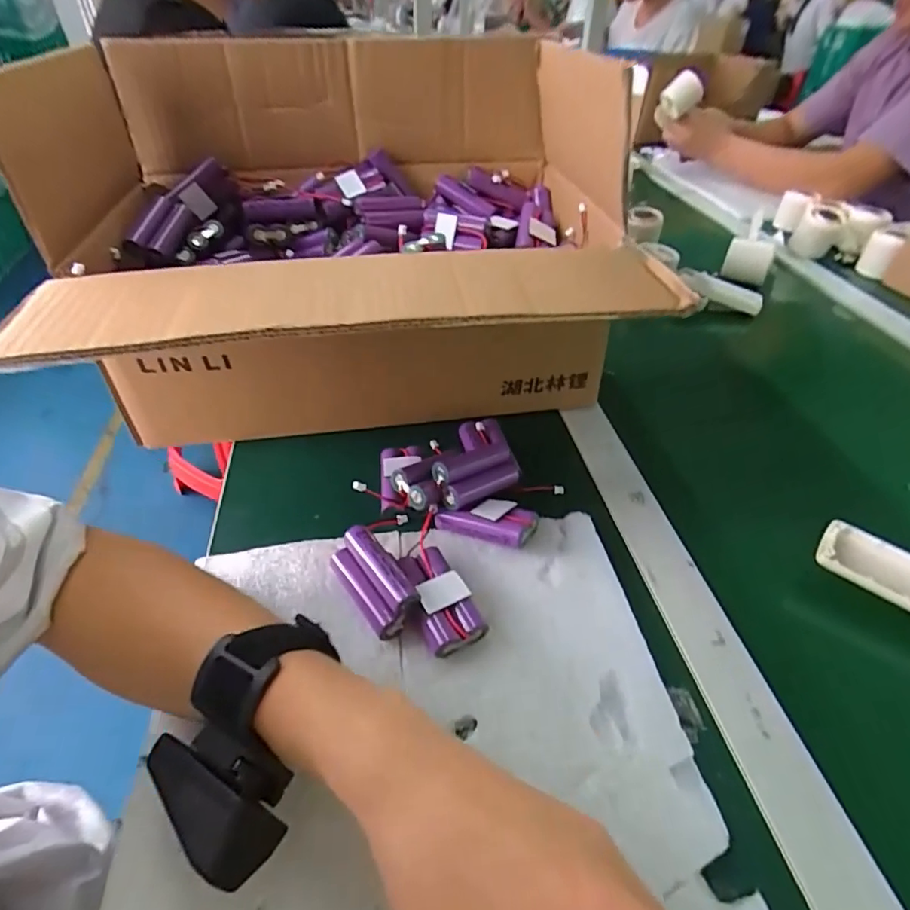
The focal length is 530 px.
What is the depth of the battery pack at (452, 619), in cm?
33.2
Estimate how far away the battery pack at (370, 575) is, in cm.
33.3
